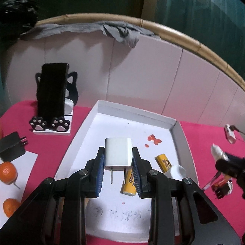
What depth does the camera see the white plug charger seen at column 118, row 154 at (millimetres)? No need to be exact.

101 millimetres

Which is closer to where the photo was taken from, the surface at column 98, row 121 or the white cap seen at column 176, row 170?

the white cap seen at column 176, row 170

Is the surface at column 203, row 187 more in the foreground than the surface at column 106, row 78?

yes

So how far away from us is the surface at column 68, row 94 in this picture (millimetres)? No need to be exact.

274 millimetres

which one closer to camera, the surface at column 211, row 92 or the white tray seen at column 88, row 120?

the white tray seen at column 88, row 120

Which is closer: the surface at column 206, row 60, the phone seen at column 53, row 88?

the phone seen at column 53, row 88

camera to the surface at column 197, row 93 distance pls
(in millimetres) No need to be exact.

341 millimetres

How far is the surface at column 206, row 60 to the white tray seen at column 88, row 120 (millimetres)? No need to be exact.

455 millimetres

